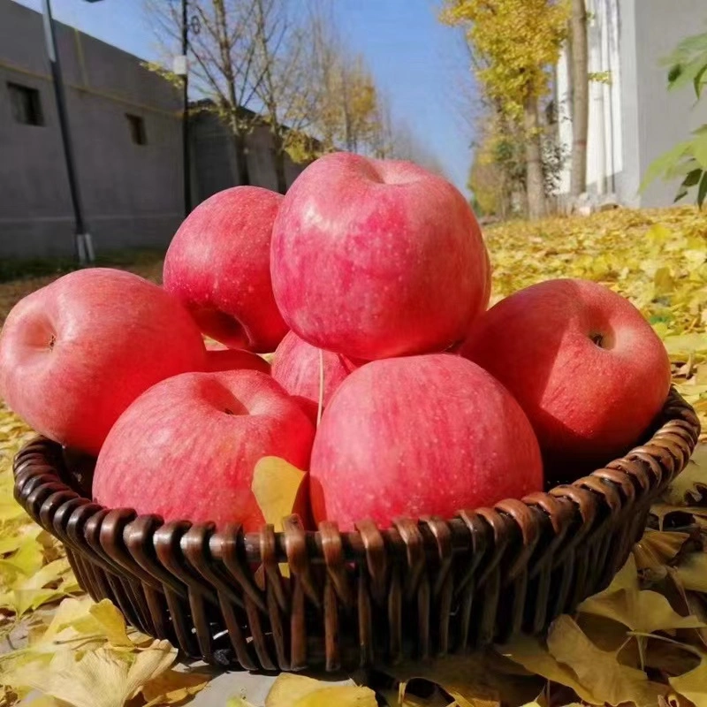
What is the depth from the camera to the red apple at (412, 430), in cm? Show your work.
Edge pixels: (309, 459), (542, 458)
Real size across the line of sight ≈ 7.4 cm
Size in the image = sqrt((542 - 309)^2 + (459 - 458)^2) = 233 px
Focal length ≈ 660 px
Distance from the camera = focal length * real size / size in the image = 660 * 7.4 / 233 = 21.0 cm
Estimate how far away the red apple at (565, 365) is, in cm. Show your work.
Edge pixels: (517, 292), (632, 447)
Real size across the line of sight ≈ 7.5 cm
Size in the image = sqrt((632 - 517)^2 + (447 - 292)^2) = 193 px
Distance from the camera = focal length * real size / size in the image = 660 * 7.5 / 193 = 25.6 cm
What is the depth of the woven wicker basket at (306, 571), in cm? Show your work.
Edge pixels: (12, 494), (698, 442)
Real size across the line of sight ≈ 19.7 cm
Size in the image = sqrt((698 - 12)^2 + (494 - 442)^2) = 688 px
Distance from the camera = focal length * real size / size in the image = 660 * 19.7 / 688 = 18.9 cm
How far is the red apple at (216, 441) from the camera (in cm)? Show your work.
Edge pixels: (100, 449), (311, 449)
Real size across the line of sight ≈ 7.1 cm
Size in the image = 311 - 100 = 211 px
Distance from the camera = focal length * real size / size in the image = 660 * 7.1 / 211 = 22.2 cm
